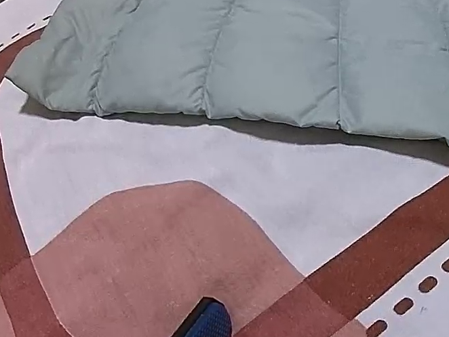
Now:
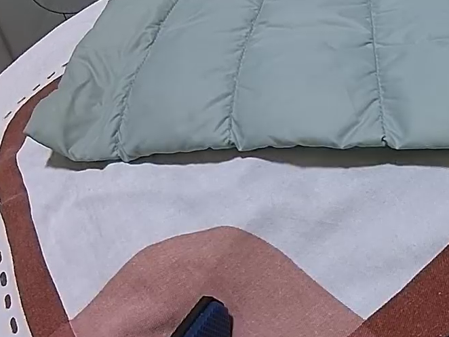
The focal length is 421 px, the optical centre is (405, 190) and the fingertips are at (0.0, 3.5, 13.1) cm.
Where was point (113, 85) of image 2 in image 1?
[94, 43]
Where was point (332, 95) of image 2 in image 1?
[295, 80]
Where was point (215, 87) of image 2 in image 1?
[192, 59]
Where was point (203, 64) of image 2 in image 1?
[182, 36]
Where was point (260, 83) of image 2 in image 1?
[233, 60]
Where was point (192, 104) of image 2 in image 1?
[169, 71]
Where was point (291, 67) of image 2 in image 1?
[262, 50]
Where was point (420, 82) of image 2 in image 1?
[376, 78]
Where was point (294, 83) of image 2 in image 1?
[264, 64]
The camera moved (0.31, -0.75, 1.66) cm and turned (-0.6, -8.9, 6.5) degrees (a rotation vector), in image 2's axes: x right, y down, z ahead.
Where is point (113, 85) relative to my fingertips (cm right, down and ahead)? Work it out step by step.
Match in image 1: (94, 43)
Lens distortion: too large to triangulate
Depth by eye ~ 14.5 cm
Right of the camera ~ -12.6 cm
Down from the camera ~ -4.5 cm
From the fingertips = (right, down, depth) - fingertips = (-12.6, -4.5, 14.5) - (0.0, 3.5, 13.1) = (-12.6, -8.0, 1.4) cm
Is that point where the fingertips would close? no
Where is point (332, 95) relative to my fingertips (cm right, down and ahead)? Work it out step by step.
Match in image 1: (295, 80)
Lens distortion: too large to triangulate
Depth by eye ~ 14.1 cm
Right of the camera = (x - centre x) * depth / focal length = (332 - 405) * 14.1 / 421 = -2.4 cm
Down from the camera = (y - centre y) * depth / focal length = (95 - 190) * 14.1 / 421 = -3.2 cm
From the fingertips = (right, down, depth) - fingertips = (-2.4, -3.2, 14.1) - (0.0, 3.5, 13.1) = (-2.4, -6.7, 1.0) cm
Is that point where the fingertips would close? no
